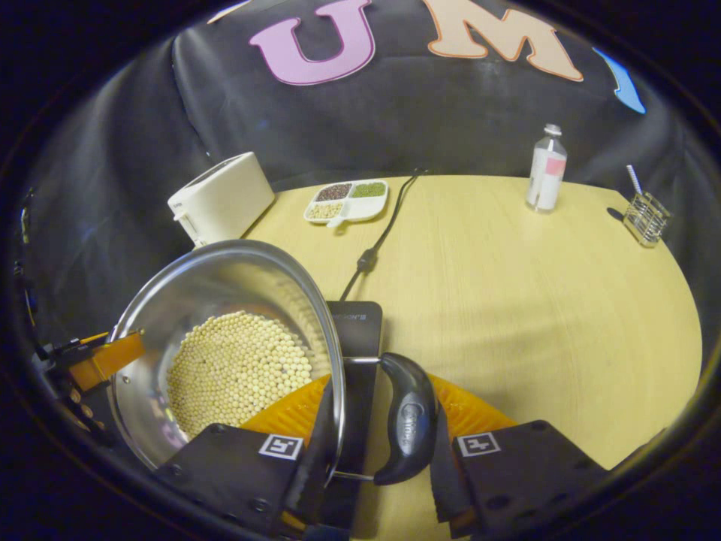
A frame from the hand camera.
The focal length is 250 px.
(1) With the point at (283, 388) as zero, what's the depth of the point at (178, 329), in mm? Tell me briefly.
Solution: Estimated 49 mm.
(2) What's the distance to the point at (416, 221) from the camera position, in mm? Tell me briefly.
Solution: Looks like 401 mm.
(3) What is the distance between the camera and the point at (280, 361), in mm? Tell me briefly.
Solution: Approximately 189 mm.
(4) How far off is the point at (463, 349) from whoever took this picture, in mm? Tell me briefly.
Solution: About 229 mm from the camera.
